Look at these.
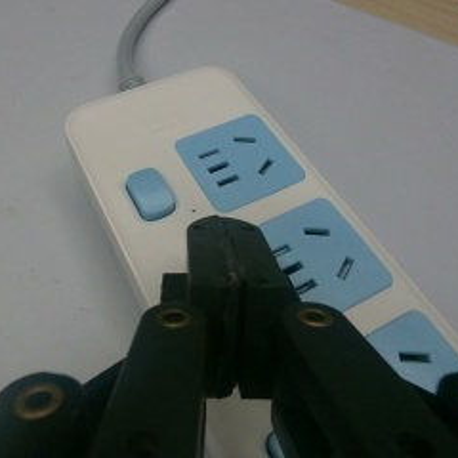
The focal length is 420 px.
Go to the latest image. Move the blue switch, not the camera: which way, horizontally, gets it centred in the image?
right
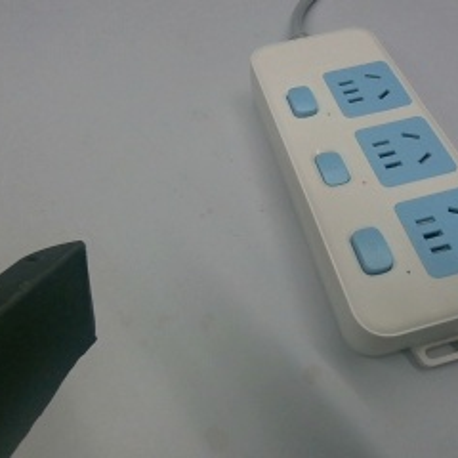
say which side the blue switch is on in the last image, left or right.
right
